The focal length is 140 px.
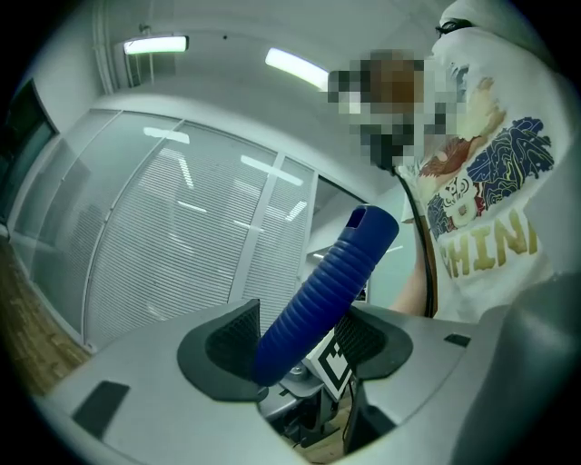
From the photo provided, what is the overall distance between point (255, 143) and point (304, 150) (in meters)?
0.634

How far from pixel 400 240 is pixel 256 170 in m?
1.696

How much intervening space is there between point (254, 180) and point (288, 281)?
3.167 feet

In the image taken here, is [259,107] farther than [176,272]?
Yes

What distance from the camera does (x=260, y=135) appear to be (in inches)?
55.21

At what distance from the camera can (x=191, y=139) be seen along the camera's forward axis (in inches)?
41.21

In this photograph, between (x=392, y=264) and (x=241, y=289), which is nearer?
(x=241, y=289)

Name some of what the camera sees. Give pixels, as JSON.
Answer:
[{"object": "blue ribbed grip", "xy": [319, 296]}]

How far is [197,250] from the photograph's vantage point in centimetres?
86.9

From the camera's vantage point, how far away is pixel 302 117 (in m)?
1.889

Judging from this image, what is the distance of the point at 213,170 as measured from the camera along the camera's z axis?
1.081m

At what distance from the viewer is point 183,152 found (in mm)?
988

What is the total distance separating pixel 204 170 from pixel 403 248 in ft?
6.918

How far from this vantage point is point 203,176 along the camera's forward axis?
102.6 centimetres

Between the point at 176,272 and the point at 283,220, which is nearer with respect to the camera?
the point at 176,272

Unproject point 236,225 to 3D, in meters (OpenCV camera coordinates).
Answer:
(-0.474, -0.047, 1.044)

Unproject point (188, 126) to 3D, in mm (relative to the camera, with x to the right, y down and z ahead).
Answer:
(-1191, -1165, 1062)

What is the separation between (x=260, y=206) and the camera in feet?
3.837
